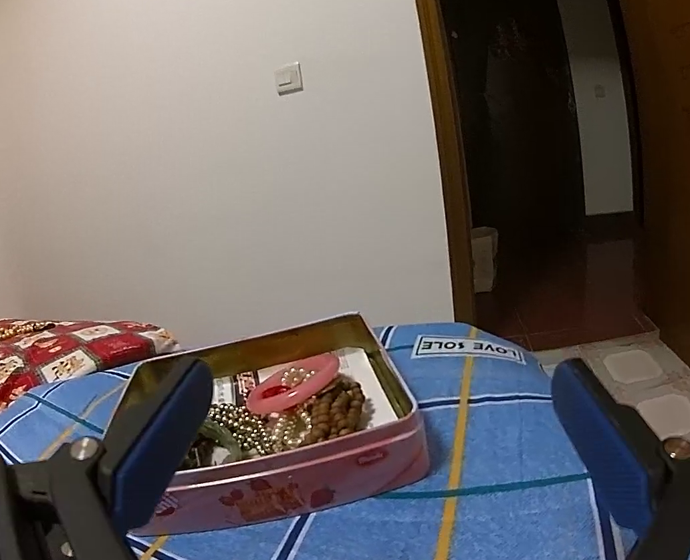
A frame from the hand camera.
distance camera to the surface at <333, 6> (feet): 3.5
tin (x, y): <324, 484>
